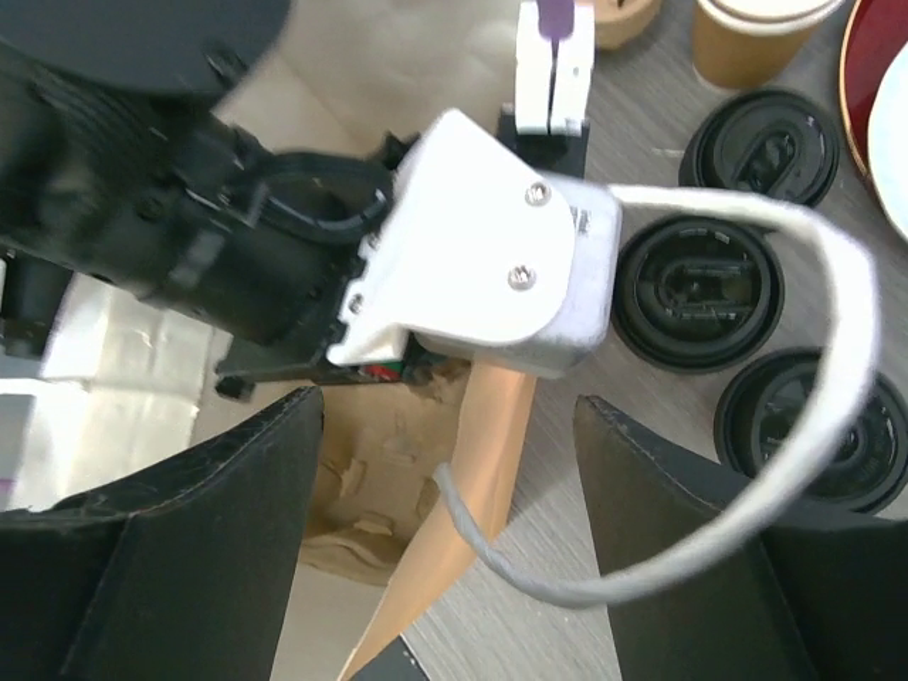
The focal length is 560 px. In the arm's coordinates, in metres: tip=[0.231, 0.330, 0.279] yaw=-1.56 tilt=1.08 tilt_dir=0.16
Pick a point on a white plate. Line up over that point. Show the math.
White plate: at (887, 131)
Where the gripper would land: (542, 430)
Error right in the picture ≈ 0.212 m
Error up in the picture ≈ 0.175 m
Picture right, in the arm's axes = (cos(yaw), sin(yaw)) = (cos(-1.56), sin(-1.56)) = (0.011, -1.000)
Picture up, in the arm's axes = (-sin(yaw), cos(yaw)) = (1.000, 0.011)
Move = error right · picture right + error up · picture up = 0.212 · (0.011, -1.000) + 0.175 · (1.000, 0.011) = (0.177, -0.210) m
New position = tip + move = (0.231, 0.330) + (0.177, -0.210) = (0.408, 0.120) m
Distance to move = √(0.177² + (-0.210)²) = 0.275 m
Already lined up (within 0.02 m)? 0.275 ≥ 0.02, so no
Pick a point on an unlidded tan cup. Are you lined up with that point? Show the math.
Unlidded tan cup: at (742, 53)
Where the gripper would land: (542, 430)
Error right in the picture ≈ 0.132 m
Error up in the picture ≈ 0.225 m
Picture right, in the arm's axes = (cos(yaw), sin(yaw)) = (cos(-1.56), sin(-1.56)) = (0.011, -1.000)
Picture up, in the arm's axes = (-sin(yaw), cos(yaw)) = (1.000, 0.011)
Move = error right · picture right + error up · picture up = 0.132 · (0.011, -1.000) + 0.225 · (1.000, 0.011) = (0.226, -0.130) m
New position = tip + move = (0.231, 0.330) + (0.226, -0.130) = (0.457, 0.200) m
Distance to move = √(0.226² + (-0.130)²) = 0.261 m
Lined up (within 0.02 m)? 0.261 ≥ 0.02, so no
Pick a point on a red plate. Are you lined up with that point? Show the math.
Red plate: at (877, 24)
Where the gripper would land: (542, 430)
Error right in the picture ≈ 0.230 m
Error up in the picture ≈ 0.270 m
Picture right, in the arm's axes = (cos(yaw), sin(yaw)) = (cos(-1.56), sin(-1.56)) = (0.011, -1.000)
Picture up, in the arm's axes = (-sin(yaw), cos(yaw)) = (1.000, 0.011)
Move = error right · picture right + error up · picture up = 0.230 · (0.011, -1.000) + 0.270 · (1.000, 0.011) = (0.273, -0.227) m
New position = tip + move = (0.231, 0.330) + (0.273, -0.227) = (0.504, 0.103) m
Distance to move = √(0.273² + (-0.227)²) = 0.355 m
Lined up (within 0.02 m)? 0.355 ≥ 0.02, so no
